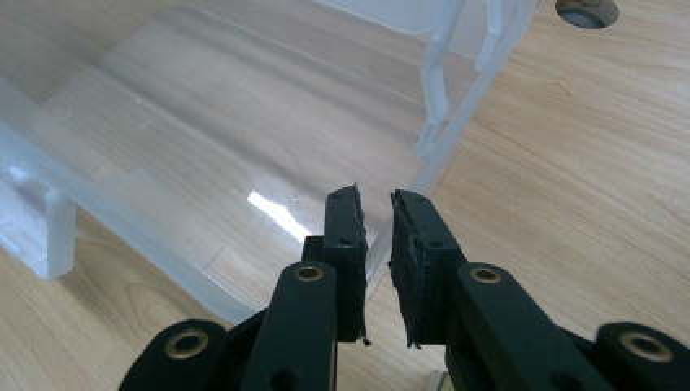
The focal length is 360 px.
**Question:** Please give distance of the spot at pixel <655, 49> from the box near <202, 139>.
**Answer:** around 35.5 centimetres

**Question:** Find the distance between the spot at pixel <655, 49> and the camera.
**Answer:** around 27.4 centimetres

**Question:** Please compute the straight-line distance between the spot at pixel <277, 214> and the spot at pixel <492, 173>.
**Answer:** around 14.3 centimetres

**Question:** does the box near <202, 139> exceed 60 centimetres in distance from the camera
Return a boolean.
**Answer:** false

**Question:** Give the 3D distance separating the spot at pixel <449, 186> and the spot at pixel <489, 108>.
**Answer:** around 7.4 centimetres

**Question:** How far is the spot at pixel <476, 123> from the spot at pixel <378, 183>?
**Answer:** around 8.6 centimetres

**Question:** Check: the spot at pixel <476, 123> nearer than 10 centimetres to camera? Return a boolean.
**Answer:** false

